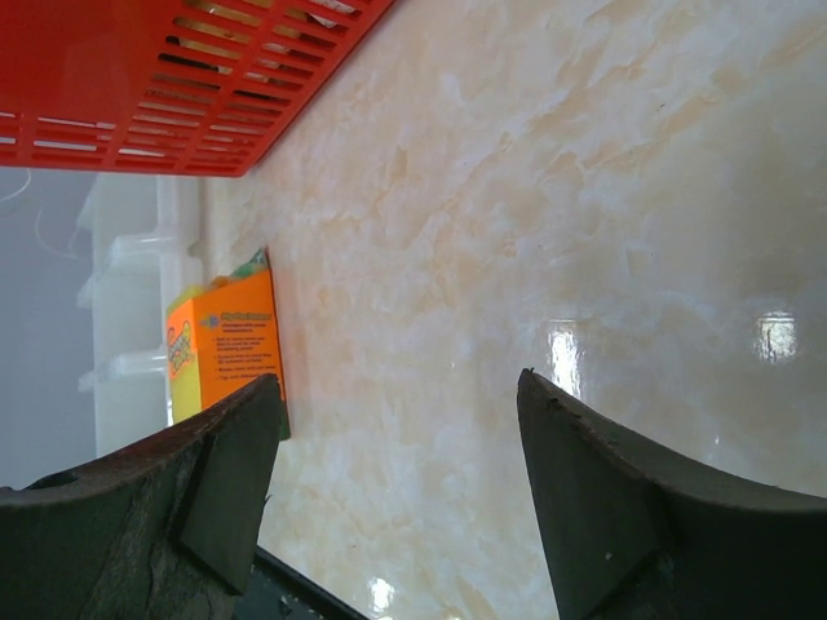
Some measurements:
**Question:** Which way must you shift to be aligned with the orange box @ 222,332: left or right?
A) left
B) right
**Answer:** A

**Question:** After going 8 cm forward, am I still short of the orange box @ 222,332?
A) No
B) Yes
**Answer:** B

